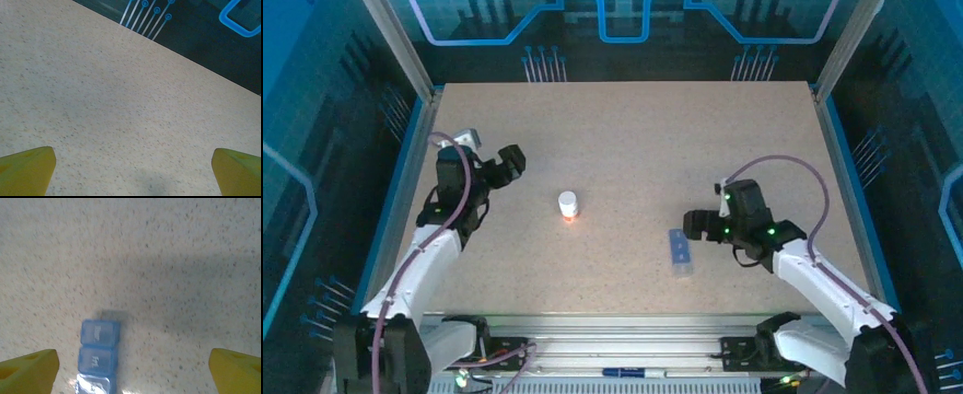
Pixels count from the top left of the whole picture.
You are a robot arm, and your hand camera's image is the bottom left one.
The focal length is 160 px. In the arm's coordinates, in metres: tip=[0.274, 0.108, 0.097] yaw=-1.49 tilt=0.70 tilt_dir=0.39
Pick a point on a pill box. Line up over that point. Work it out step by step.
Pill box: pixel (98, 355)
Going straight down, the gripper lands at: (153, 344)
Error right in the picture ≈ -0.055 m
Error up in the picture ≈ -0.011 m
Picture right, in the arm's axes = (cos(yaw), sin(yaw)) = (cos(-1.49), sin(-1.49)) = (0.081, -0.997)
Picture up, in the arm's axes = (-sin(yaw), cos(yaw)) = (0.997, 0.081)
Move = error right × picture right + error up × picture up = -0.055 × (0.081, -0.997) + (-0.011) × (0.997, 0.081) = (-0.015, 0.054) m
Goal = tip + move = (0.274, 0.108) + (-0.015, 0.054) = (0.259, 0.162) m
Length of the move = √((-0.015)² + 0.054²) = 0.056 m
Lined up already (within 0.02 m)? 0.056 ≥ 0.02, so no
